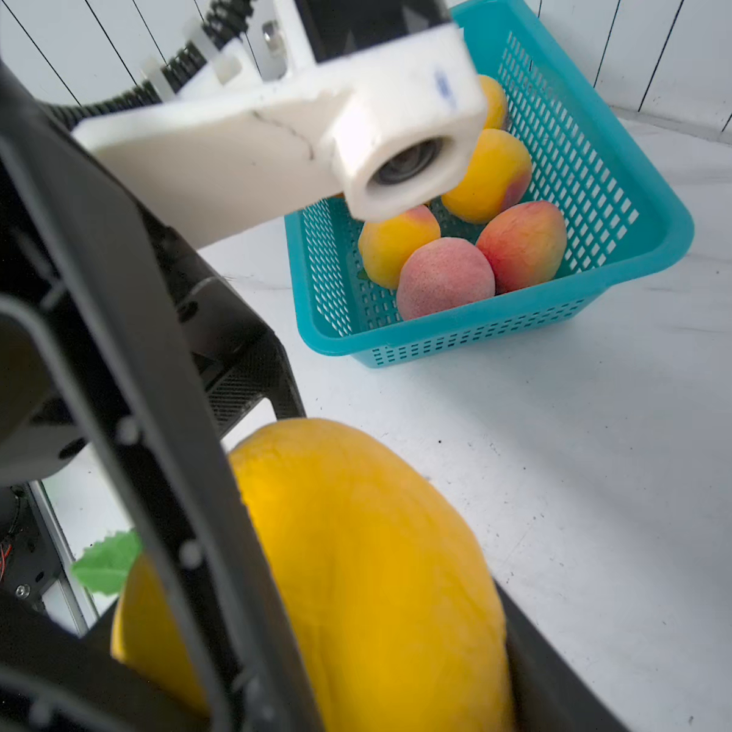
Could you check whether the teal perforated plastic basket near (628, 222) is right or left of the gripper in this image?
right

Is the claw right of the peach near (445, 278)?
no

